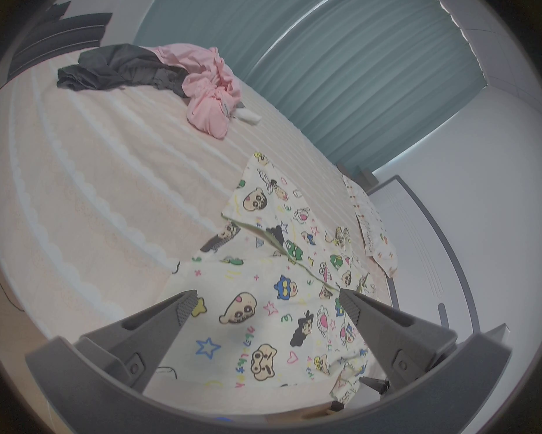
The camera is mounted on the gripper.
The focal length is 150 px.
**Question:** Compare the depth of the point at 313,159 and the point at 212,293. Which is farther?
**Answer:** The point at 313,159.

**Question:** what depth is the point at 280,224 at
**Answer:** 313 millimetres.

**Question:** For the point at 177,306 and the point at 198,225, which is farther from the camera?
**Answer:** The point at 198,225.

**Question:** When you look at this photo, can you tell me which of the two, the point at 237,83 or the point at 251,241, is positioned farther away from the camera that took it?
**Answer:** The point at 237,83.

**Question:** What's the spatial distance between the point at 237,83 and the point at 313,159?
**Answer:** 638 millimetres.

**Question:** Taking depth into account, what's the distance between the point at 198,225 and the point at 212,293?
**Answer:** 92 millimetres.

